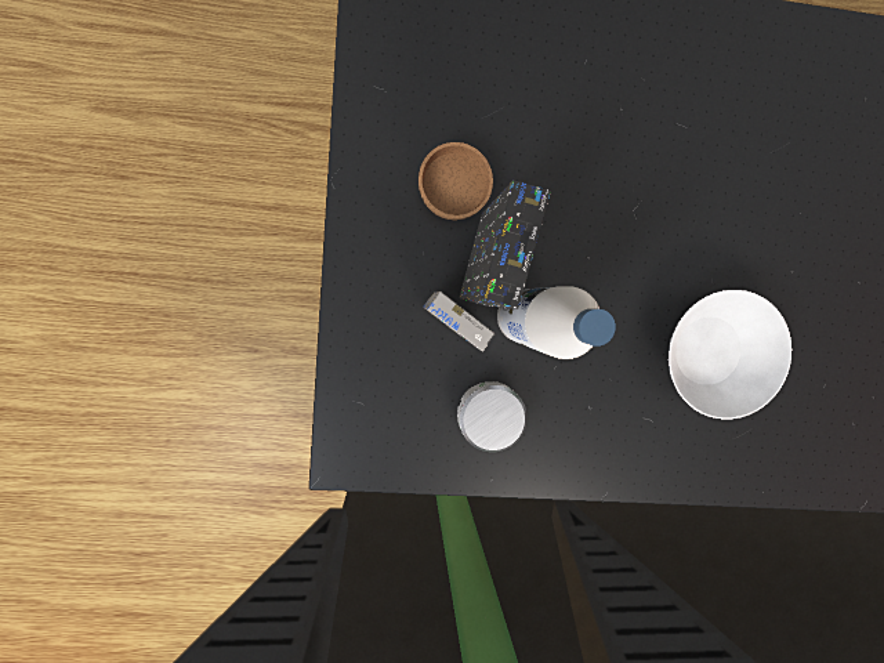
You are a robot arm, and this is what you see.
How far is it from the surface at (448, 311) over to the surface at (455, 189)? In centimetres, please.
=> 18
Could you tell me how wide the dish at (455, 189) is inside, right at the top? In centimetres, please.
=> 8
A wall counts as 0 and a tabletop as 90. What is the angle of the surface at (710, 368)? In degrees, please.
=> 90
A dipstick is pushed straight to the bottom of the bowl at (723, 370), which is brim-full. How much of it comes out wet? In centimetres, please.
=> 4
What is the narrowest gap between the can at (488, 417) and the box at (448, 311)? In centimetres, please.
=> 6
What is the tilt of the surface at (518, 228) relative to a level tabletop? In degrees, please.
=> 0
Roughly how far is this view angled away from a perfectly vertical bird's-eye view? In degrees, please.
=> 7
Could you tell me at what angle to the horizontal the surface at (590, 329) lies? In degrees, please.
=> 0
